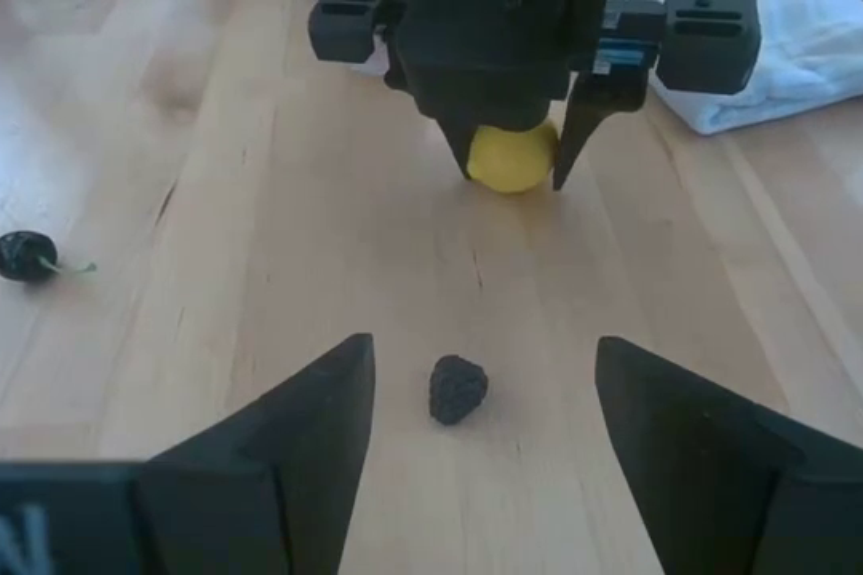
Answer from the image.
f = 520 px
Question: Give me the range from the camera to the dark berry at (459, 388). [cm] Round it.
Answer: 21

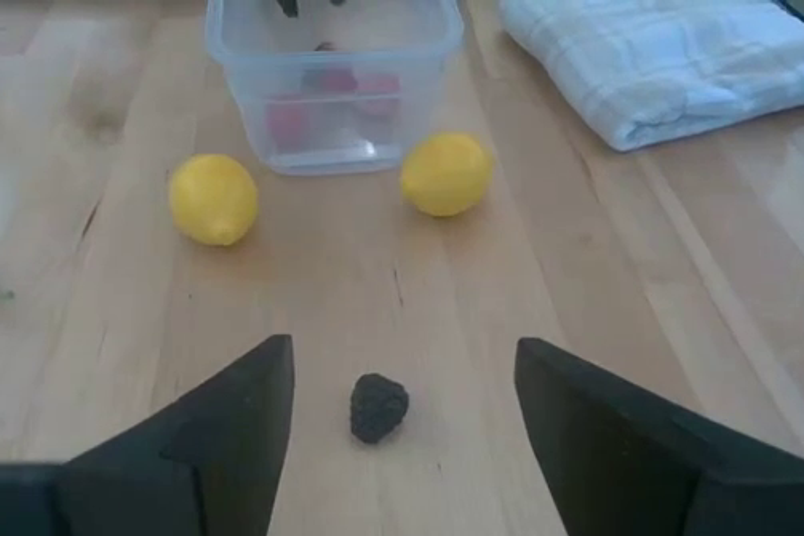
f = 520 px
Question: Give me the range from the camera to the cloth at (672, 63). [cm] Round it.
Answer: 31

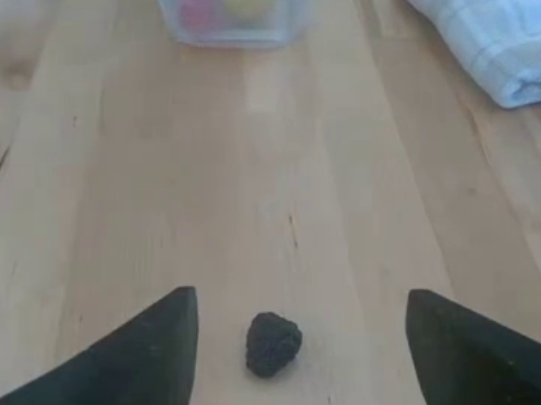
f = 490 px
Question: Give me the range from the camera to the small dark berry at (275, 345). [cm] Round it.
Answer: 21

